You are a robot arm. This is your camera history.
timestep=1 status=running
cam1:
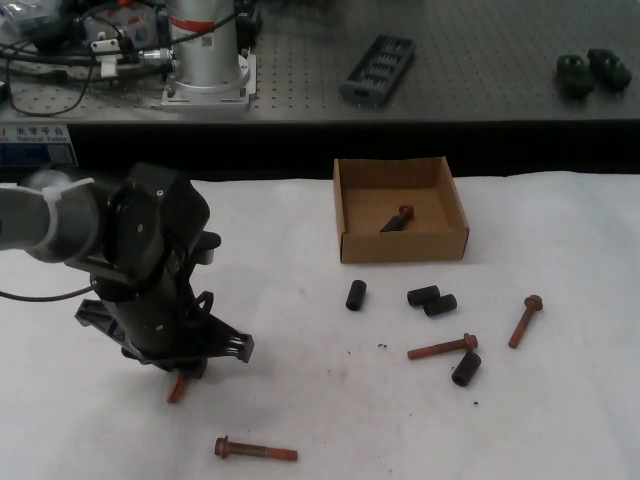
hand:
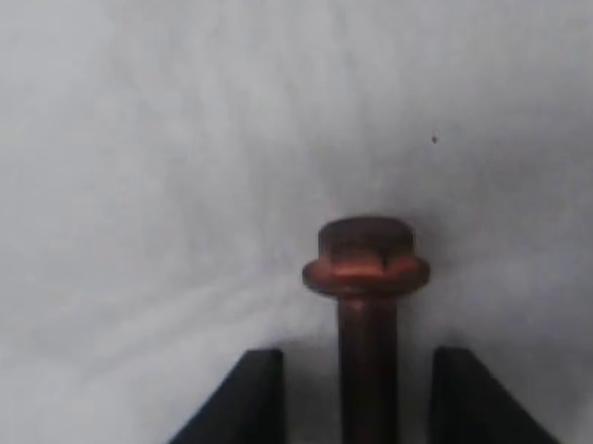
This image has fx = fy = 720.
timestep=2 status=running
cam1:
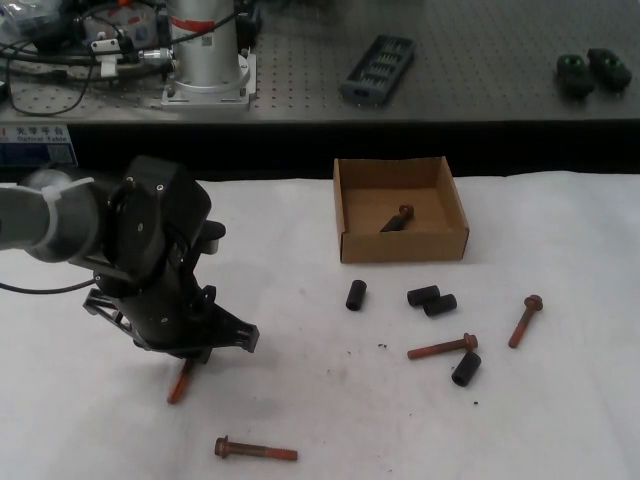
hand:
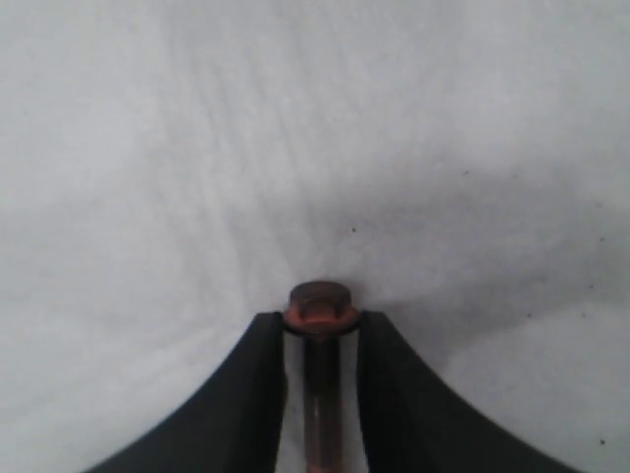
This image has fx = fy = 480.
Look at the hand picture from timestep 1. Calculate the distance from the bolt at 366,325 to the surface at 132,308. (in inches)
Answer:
Around 1.7 inches
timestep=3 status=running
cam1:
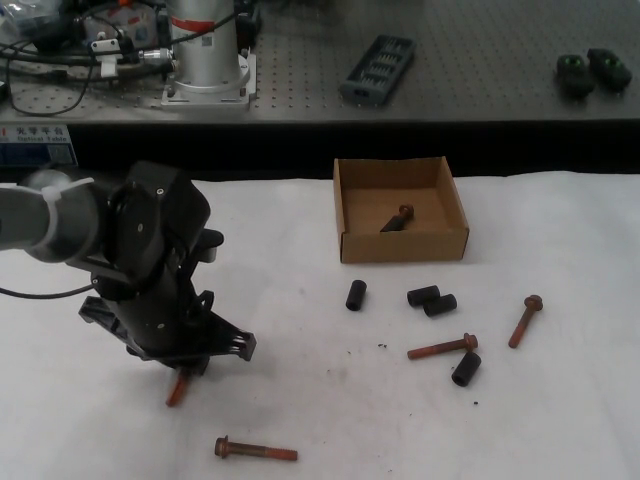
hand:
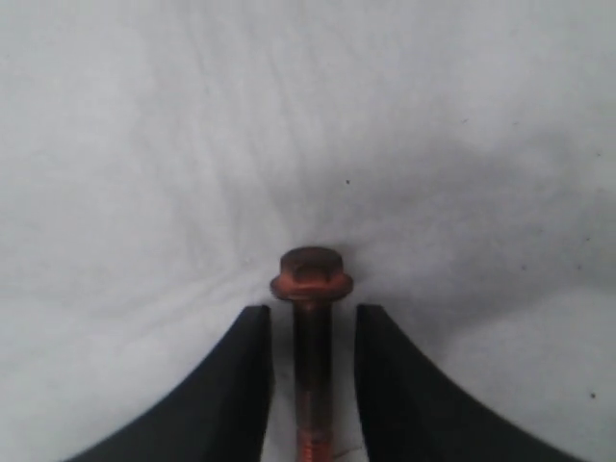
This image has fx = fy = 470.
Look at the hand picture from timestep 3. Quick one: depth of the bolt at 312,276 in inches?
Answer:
Around 4.3 inches
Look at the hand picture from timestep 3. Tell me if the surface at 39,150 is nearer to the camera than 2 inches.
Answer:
No
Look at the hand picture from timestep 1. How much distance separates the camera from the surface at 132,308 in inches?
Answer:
Around 5.0 inches
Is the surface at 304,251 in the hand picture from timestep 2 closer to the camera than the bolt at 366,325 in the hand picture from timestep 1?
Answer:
No
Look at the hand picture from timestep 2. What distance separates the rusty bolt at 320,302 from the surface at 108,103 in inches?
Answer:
Around 3.0 inches
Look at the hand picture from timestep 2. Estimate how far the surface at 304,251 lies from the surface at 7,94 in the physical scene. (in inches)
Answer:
Around 3.4 inches
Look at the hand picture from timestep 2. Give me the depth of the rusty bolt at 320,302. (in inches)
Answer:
Around 4.4 inches
